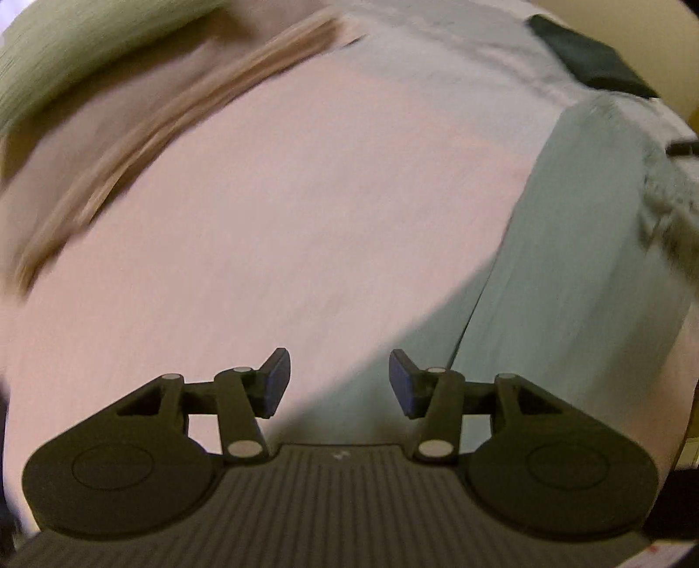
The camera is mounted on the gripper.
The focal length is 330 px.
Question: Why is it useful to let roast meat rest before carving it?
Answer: Resting helps the meat hold on to more of its juices when it is cut.

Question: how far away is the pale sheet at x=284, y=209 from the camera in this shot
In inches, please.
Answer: around 13.2 inches

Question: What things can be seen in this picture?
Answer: Black gripper, pale pink surface, grey-green cloth, green and brown fabric, small dark object

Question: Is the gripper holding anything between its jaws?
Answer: No, nothing.

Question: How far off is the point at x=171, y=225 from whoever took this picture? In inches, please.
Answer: around 13.3 inches

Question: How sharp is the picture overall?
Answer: It is rather soft and blurry, especially toward the edges.

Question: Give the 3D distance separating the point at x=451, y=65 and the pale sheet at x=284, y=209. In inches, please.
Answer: around 15.0 inches

